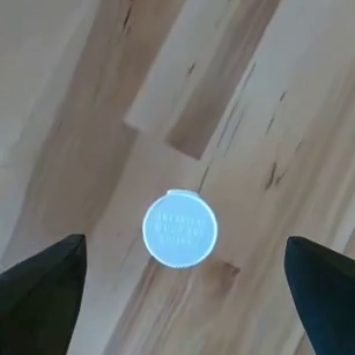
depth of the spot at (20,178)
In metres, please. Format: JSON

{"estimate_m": 0.187}

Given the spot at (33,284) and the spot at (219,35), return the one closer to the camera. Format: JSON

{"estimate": "spot at (33,284)"}

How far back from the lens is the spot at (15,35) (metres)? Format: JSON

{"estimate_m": 0.191}

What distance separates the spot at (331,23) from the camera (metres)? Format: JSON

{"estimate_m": 0.203}

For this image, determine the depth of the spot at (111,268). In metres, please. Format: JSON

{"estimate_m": 0.189}

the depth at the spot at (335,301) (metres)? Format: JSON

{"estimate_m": 0.083}

